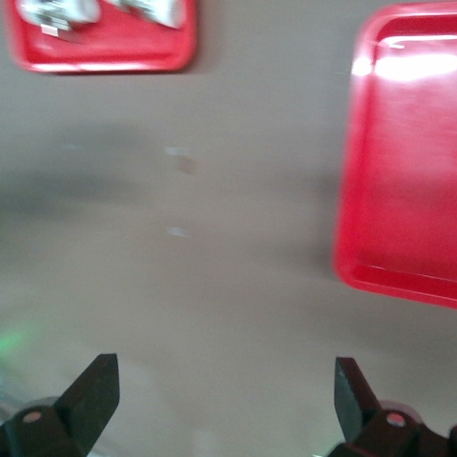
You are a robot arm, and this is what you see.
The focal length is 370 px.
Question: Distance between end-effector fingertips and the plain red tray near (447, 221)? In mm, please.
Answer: Approximately 386 mm.

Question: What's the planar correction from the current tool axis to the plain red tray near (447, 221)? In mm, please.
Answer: Right by 251 mm; up by 37 mm.

